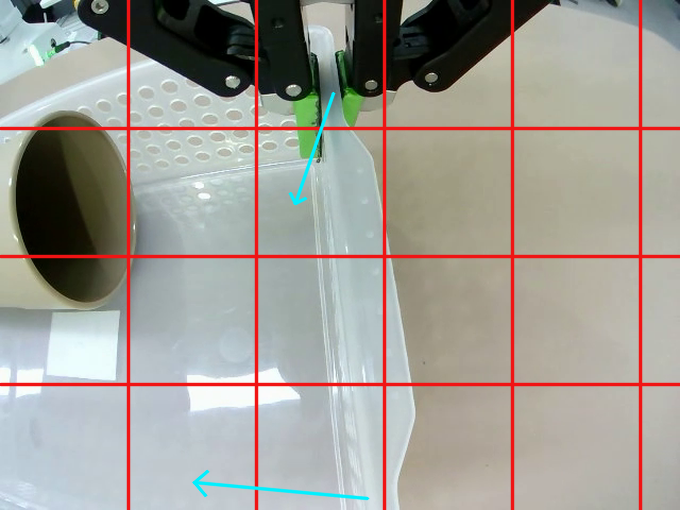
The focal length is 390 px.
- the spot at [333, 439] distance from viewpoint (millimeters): 144
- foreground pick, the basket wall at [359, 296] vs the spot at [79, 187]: basket wall at [359, 296]
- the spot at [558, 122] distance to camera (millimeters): 216
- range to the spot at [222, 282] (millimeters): 172
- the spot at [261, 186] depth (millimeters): 195
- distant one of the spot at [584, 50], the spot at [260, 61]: spot at [584, 50]
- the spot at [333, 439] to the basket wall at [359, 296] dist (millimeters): 83
